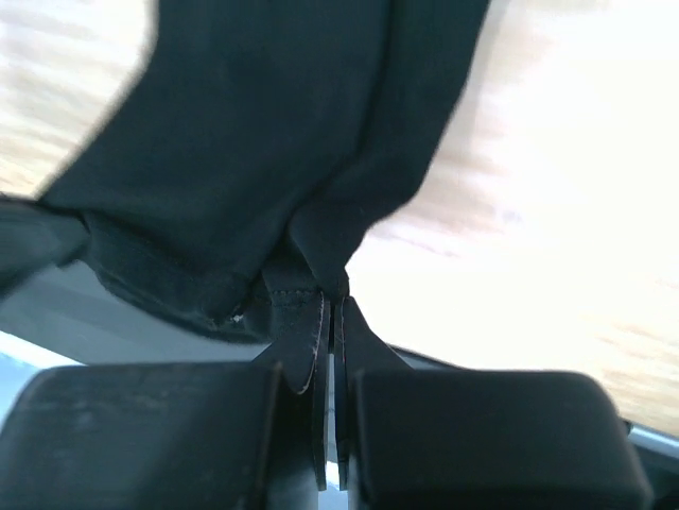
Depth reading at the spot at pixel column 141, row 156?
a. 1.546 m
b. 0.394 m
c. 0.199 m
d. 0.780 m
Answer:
c.
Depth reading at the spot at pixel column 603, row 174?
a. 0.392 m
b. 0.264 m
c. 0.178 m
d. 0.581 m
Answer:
c.
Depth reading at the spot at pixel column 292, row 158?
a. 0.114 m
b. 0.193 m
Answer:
b.
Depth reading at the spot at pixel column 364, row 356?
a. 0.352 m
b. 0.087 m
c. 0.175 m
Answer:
b.
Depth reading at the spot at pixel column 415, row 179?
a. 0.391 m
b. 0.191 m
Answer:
b.
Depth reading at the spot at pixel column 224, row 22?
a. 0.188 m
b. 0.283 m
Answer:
a.
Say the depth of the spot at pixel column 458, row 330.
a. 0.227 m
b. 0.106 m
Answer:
a.
